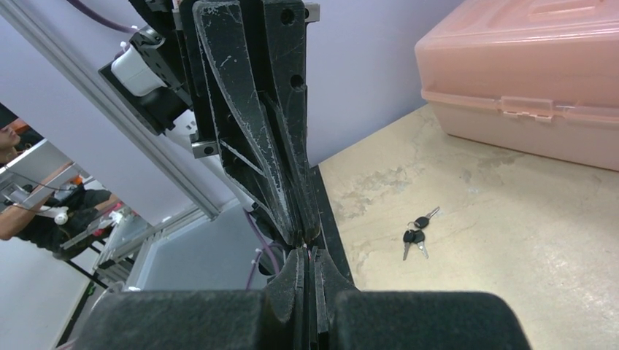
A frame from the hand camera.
Depth of the spot at (335, 127) from the viewer?
[a] 0.835 m
[b] 0.203 m
[c] 0.411 m
Answer: [a]
I need to know if the spot at (600, 256) is closer than 0.9 m to the camera.
[a] No
[b] Yes
Answer: [b]
how far the spot at (600, 256) from the spot at (371, 105)
[a] 0.874 m
[b] 0.557 m
[c] 0.356 m
Answer: [b]
how far away is the spot at (87, 31) from the camera in this shot
[a] 1.787 m
[b] 0.613 m
[c] 1.047 m
Answer: [b]
How far back from the lens is the spot at (293, 46)?
[a] 0.163 m
[b] 0.080 m
[c] 0.114 m
[d] 0.232 m
Answer: [a]
Estimate the true distance between the spot at (335, 127) and the spot at (213, 273).
[a] 0.200 m
[b] 0.469 m
[c] 0.306 m
Answer: [b]
What is the depth value of the spot at (28, 68)?
[a] 0.645 m
[b] 0.185 m
[c] 0.346 m
Answer: [a]
What distance separates the spot at (213, 273) from the camera?
[a] 0.736 m
[b] 1.342 m
Answer: [a]
